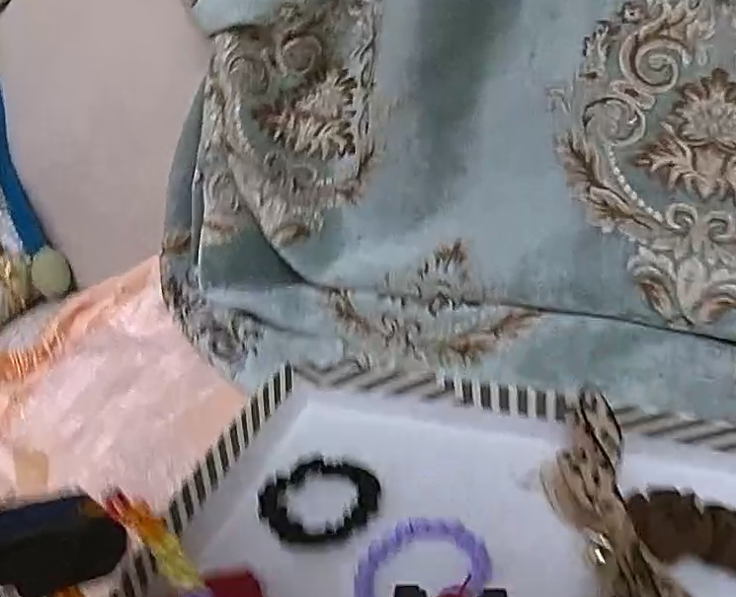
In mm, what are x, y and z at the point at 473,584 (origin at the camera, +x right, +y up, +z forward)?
(50, -136, 263)

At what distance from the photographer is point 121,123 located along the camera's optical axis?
0.672m

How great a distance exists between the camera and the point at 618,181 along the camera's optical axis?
365 millimetres

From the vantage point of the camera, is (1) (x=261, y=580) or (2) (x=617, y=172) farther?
(2) (x=617, y=172)

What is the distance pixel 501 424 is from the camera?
0.344 m

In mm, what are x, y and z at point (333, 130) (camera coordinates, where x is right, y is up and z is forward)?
(-31, 142, 496)

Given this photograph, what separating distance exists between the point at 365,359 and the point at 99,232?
1.697ft

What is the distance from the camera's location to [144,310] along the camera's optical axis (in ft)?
1.959

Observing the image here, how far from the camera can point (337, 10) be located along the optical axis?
46.3cm

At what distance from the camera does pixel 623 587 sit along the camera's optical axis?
22.3 cm

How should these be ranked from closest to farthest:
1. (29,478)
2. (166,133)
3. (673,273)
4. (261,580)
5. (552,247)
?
1. (261,580)
2. (673,273)
3. (552,247)
4. (29,478)
5. (166,133)

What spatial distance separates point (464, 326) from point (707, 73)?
0.243 m

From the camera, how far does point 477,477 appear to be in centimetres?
32.3

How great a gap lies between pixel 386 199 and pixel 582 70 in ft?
0.574

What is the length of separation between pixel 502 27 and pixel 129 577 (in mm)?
413

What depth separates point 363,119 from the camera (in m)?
0.458

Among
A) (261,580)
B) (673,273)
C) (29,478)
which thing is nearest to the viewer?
(261,580)

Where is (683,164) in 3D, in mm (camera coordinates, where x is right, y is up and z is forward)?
(196, 97, 348)

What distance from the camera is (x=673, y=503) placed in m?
0.251

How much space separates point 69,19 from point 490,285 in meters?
0.627

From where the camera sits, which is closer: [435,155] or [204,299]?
[435,155]

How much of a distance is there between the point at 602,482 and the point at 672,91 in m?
0.255

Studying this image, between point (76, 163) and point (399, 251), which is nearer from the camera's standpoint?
point (399, 251)
